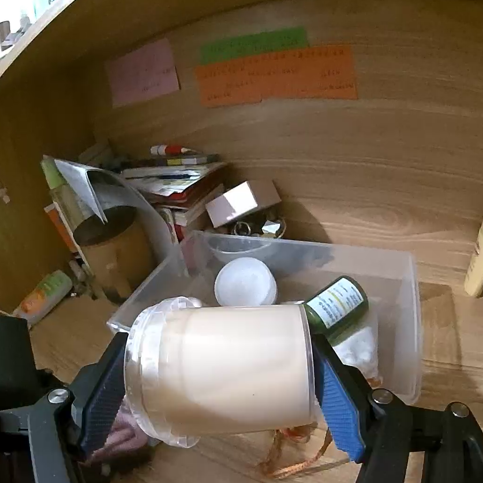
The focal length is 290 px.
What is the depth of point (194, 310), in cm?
11.6
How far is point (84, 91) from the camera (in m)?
0.432
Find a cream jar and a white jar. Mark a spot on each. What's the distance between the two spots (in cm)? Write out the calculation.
Cream jar: pixel (228, 371), depth ≈ 9.5 cm
White jar: pixel (246, 282), depth ≈ 30.2 cm
Gap in the image plane ≈ 3.2 cm
Depth gap = 30.2 − 9.5 = 20.7 cm
Straight-line distance = √(gap in the image plane² + depth gap²) = √(3.2² + 20.7²) = 20.9 cm
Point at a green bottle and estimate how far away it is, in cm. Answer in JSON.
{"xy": [340, 305], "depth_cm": 21.3}
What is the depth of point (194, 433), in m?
0.097
